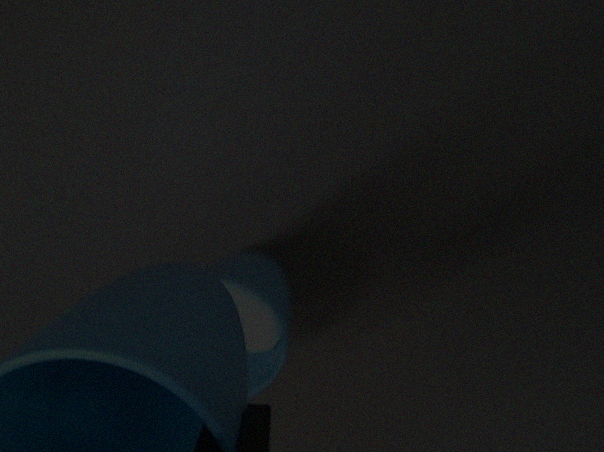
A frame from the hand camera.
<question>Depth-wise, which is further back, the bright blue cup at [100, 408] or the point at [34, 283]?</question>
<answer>point at [34, 283]</answer>
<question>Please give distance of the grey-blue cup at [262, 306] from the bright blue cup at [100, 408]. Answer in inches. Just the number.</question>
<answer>6.4</answer>
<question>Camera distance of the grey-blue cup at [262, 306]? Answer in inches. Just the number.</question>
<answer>13.1</answer>
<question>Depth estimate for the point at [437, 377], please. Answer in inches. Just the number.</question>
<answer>16.2</answer>
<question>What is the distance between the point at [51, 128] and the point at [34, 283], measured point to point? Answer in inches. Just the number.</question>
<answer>5.2</answer>
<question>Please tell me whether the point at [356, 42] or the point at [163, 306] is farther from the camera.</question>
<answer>point at [356, 42]</answer>
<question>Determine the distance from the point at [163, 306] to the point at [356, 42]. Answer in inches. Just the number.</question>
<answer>10.7</answer>
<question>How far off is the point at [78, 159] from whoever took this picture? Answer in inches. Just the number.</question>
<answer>15.6</answer>
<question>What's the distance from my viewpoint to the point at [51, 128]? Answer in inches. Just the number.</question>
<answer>15.4</answer>
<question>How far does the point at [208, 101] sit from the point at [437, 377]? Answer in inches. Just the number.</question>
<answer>10.8</answer>
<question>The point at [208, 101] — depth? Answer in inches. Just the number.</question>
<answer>14.9</answer>
